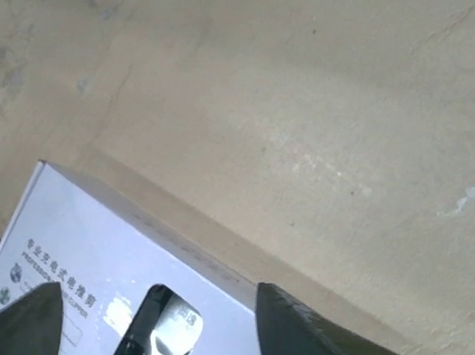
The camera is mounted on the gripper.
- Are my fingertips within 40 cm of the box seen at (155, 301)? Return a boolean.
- true
